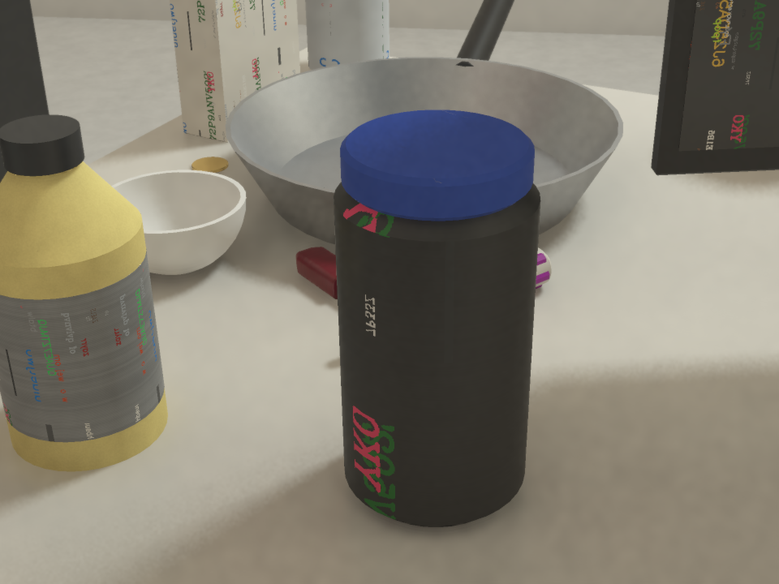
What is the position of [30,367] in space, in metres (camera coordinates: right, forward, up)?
(-0.140, 0.442, -0.030)

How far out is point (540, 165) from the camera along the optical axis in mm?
727

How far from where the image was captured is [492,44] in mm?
822

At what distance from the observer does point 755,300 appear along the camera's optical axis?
581 mm

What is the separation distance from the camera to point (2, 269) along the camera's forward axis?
0.42 m

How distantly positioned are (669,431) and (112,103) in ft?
10.64

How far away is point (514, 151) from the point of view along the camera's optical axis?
1.245ft

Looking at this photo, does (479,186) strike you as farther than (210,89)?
No

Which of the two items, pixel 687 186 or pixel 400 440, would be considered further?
pixel 687 186

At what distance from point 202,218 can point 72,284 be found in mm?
224

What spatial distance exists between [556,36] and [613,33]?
21.0 centimetres

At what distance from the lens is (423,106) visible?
0.79m

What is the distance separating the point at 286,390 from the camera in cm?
51.5

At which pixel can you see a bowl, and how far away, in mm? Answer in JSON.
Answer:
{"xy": [183, 210], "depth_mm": 648}

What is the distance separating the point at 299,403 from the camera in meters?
0.51

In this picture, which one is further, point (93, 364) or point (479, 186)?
point (93, 364)

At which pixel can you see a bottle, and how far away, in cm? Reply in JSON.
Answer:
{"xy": [73, 307], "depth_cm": 42.9}

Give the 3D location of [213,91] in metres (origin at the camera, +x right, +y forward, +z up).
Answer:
(-0.119, 0.765, 0.136)

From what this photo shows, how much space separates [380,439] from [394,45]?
3703 mm
